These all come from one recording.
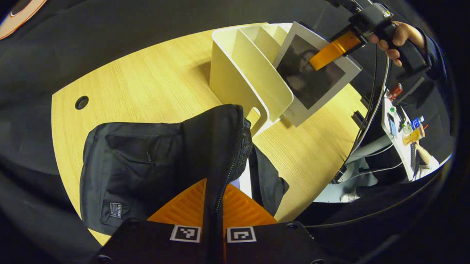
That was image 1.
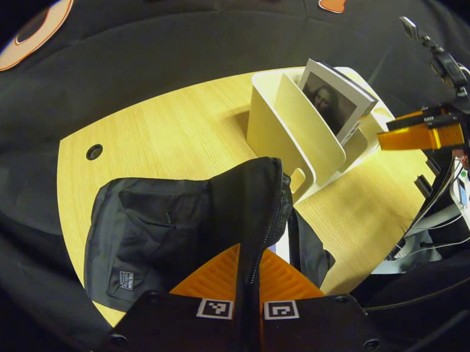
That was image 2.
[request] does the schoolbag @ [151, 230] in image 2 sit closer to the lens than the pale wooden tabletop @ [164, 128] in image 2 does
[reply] Yes
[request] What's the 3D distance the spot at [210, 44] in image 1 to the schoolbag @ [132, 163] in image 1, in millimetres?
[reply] 539mm
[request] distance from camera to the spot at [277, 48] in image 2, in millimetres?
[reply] 525mm
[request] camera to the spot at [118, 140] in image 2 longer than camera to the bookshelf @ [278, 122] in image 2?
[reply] Yes
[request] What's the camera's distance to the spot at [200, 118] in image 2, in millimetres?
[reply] 498mm
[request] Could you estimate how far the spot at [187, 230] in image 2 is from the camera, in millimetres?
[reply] 313mm
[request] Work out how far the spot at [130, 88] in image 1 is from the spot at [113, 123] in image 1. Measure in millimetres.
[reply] 161mm
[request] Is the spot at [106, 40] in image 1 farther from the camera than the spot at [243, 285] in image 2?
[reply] Yes
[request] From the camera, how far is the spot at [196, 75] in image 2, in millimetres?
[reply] 530mm
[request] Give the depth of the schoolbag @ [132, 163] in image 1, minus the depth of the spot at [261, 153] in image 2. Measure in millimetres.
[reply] -139mm
